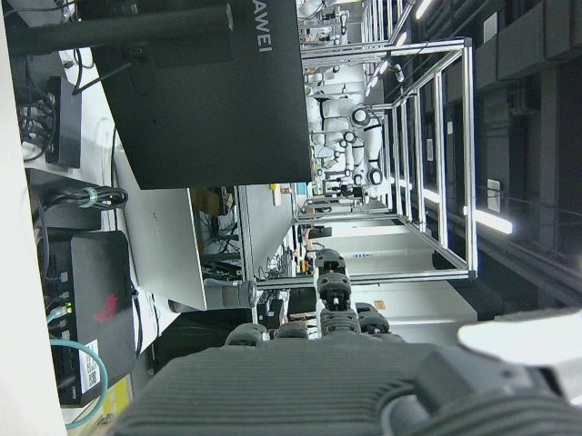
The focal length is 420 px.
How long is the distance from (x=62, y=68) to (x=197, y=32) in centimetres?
30.2

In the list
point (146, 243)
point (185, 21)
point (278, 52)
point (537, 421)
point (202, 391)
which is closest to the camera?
point (537, 421)

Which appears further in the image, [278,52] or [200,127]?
[200,127]

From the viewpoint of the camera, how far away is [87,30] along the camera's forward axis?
0.530m

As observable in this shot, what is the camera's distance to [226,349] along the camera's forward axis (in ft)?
0.357

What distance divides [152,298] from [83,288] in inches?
12.07

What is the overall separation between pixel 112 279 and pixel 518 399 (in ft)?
2.519

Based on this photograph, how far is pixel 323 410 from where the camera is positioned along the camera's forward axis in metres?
0.076

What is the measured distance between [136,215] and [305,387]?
85.6cm

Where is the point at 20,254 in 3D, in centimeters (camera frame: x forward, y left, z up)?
(50.3, 32.5, -4.0)

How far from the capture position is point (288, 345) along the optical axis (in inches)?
3.92

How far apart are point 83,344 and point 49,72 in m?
0.430

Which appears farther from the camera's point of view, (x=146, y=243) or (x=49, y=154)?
(x=146, y=243)

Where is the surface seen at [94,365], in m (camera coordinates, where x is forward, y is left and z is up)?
(0.655, 0.308, -0.225)

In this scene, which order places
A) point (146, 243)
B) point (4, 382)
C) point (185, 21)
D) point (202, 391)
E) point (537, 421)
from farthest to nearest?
point (146, 243)
point (185, 21)
point (4, 382)
point (202, 391)
point (537, 421)

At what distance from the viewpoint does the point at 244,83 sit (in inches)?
24.82

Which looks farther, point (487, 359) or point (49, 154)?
point (49, 154)

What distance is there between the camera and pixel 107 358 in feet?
2.333

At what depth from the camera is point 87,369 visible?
2.114 ft

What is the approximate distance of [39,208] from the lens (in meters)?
0.598

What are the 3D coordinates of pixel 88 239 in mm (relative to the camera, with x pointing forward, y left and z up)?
(684, 330, -30)

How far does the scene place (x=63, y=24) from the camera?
532 millimetres

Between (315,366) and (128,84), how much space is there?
0.677 m
